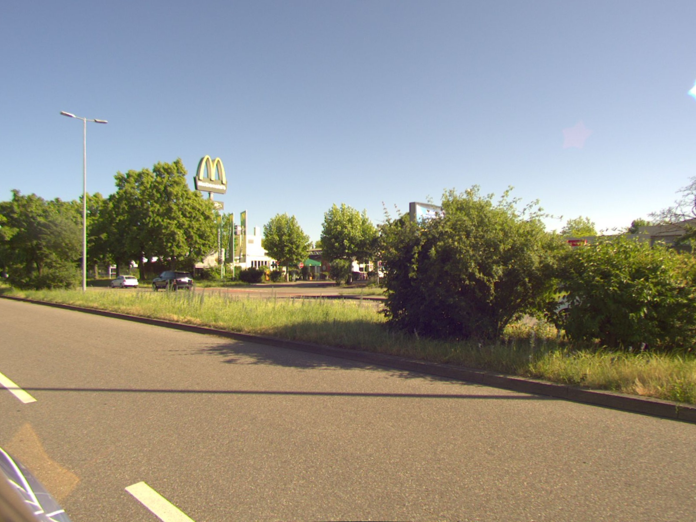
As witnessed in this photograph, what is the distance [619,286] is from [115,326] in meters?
11.7

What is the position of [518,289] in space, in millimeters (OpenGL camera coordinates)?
(2497, -407, -6245)

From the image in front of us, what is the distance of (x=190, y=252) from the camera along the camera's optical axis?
5995 centimetres

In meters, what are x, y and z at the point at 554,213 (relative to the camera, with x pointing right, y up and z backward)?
(2.88, 0.64, -5.95)

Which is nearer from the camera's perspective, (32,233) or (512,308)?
(512,308)

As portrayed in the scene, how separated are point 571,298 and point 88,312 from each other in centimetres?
1566

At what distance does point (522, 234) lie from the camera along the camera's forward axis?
6446 mm

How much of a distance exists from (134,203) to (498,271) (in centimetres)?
7007

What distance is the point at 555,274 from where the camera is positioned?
6.32 metres

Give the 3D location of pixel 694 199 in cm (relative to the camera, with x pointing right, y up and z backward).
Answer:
(1760, 303, -2133)

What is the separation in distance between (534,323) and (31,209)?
99.9 ft

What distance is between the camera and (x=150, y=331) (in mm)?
10802

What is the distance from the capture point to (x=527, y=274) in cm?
619

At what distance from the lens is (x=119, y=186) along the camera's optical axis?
65.1 metres

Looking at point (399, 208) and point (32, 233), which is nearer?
point (399, 208)

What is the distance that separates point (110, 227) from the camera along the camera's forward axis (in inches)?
2586

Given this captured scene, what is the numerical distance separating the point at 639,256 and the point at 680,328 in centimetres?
111

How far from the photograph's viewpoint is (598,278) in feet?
18.0

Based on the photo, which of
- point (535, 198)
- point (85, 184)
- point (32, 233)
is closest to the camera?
point (535, 198)

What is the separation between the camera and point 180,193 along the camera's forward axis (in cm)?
6138

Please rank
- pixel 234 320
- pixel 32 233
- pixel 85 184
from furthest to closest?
pixel 32 233
pixel 85 184
pixel 234 320

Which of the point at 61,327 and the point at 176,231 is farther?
the point at 176,231

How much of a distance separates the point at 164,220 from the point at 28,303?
36767 millimetres
